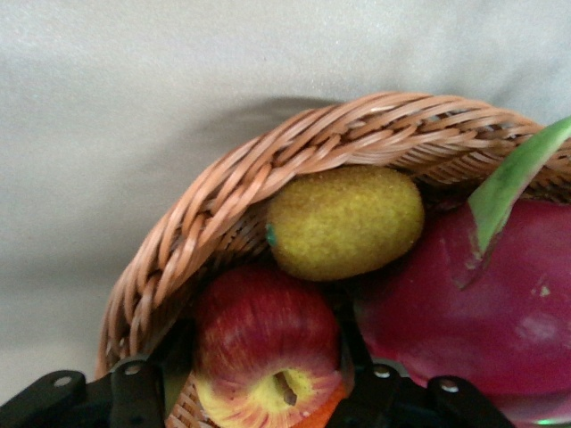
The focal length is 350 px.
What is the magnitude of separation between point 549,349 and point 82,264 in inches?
7.98

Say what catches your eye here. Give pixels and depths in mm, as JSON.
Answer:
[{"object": "red apple", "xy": [263, 348], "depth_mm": 132}, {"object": "yellow-green fruit", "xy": [343, 222], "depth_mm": 128}, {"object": "wicker basket", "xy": [223, 187], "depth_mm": 112}]

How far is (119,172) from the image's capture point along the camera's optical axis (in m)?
0.164

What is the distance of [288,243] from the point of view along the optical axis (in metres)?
0.134

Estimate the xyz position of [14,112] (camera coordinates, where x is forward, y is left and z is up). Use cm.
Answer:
(14.5, 11.6, 4.4)

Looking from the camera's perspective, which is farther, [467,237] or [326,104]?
[326,104]

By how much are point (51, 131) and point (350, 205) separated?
133 mm

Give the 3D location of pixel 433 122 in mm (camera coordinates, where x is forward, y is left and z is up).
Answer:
(127, -53, 35)

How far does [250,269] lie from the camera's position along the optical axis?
0.155m

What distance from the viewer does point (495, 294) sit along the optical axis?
4.81 inches

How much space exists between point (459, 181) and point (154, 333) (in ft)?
0.494

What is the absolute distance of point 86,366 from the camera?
0.199 metres

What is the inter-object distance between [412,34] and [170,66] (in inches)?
4.68

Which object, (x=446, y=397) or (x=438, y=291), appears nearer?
(x=446, y=397)

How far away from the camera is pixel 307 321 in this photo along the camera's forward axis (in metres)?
0.139

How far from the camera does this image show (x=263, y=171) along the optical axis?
112 mm

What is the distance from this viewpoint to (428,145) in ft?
0.440

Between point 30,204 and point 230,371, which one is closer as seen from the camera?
point 230,371
